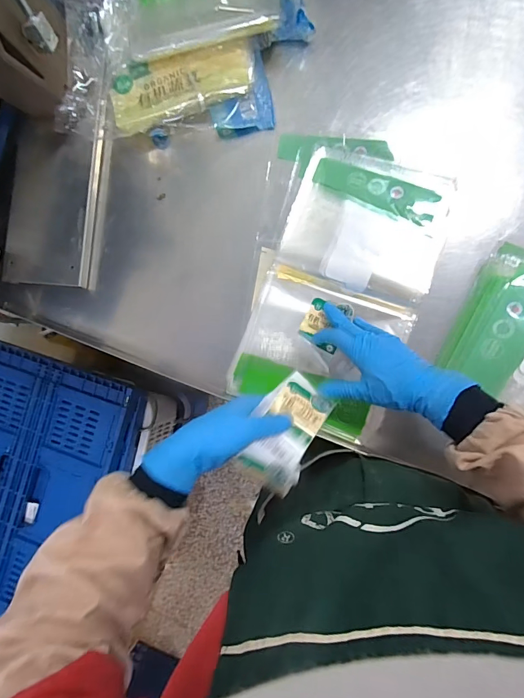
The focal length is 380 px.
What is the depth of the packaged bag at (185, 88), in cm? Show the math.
Opposite edges: (110, 99), (262, 65)
Actual span ~ 23.6 cm
Span in the image = sqrt((262 - 110)**2 + (99 - 65)**2) = 156 px
Distance = focal length * actual span / span in the image = 380 * 23.6 / 156 = 57.5 cm
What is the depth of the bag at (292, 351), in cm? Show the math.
Opposite edges: (266, 277), (408, 337)
Actual span ~ 21.4 cm
Span in the image = sqrt((408 - 266)**2 + (337 - 277)**2) = 154 px
Distance = focal length * actual span / span in the image = 380 * 21.4 / 154 = 52.8 cm
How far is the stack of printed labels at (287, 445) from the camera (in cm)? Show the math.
Opposite edges: (311, 384), (262, 484)
Actual span ~ 12.7 cm
Span in the image = sqrt((311 - 262)**2 + (484 - 384)**2) = 111 px
Distance = focal length * actual span / span in the image = 380 * 12.7 / 111 = 43.5 cm
